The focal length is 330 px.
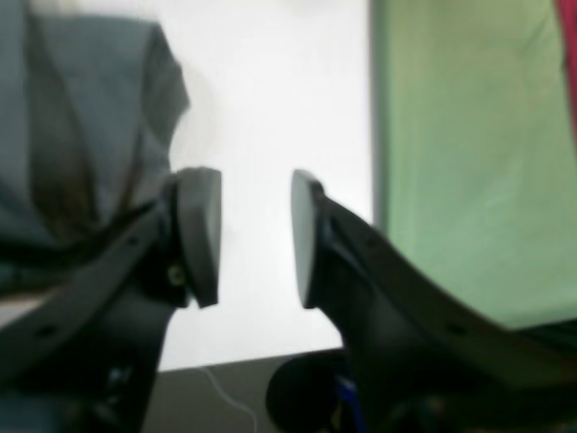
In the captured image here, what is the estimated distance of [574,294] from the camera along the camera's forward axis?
1.016ft

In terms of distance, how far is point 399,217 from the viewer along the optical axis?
24.3cm

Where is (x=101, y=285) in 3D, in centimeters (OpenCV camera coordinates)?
(-3.9, 1.4, 6.4)

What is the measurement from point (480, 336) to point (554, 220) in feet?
1.037

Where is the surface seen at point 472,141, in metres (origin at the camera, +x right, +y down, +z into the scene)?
(0.143, -0.059, 0.274)

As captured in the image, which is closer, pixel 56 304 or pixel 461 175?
pixel 56 304

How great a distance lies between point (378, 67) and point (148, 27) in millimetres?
157

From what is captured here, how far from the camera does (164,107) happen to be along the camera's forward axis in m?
0.181

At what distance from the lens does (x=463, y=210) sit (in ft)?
0.877

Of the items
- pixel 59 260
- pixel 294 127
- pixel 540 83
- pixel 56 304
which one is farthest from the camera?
pixel 540 83

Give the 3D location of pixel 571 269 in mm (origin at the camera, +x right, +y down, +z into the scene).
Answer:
(244, 46, 310)

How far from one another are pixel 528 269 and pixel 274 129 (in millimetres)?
240

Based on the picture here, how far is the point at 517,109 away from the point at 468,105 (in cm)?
5.3

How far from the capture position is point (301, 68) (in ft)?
0.726

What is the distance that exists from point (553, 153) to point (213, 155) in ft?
0.979

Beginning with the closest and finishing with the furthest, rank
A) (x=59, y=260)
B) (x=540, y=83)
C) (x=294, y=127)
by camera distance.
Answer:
1. (x=59, y=260)
2. (x=294, y=127)
3. (x=540, y=83)

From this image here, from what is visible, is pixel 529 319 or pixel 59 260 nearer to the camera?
pixel 59 260

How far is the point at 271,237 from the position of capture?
208mm

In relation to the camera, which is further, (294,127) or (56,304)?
(294,127)

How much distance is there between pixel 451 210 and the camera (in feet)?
0.861

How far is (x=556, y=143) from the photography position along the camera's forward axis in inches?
12.28

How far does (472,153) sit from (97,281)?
0.933ft

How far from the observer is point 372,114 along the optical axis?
24.0cm
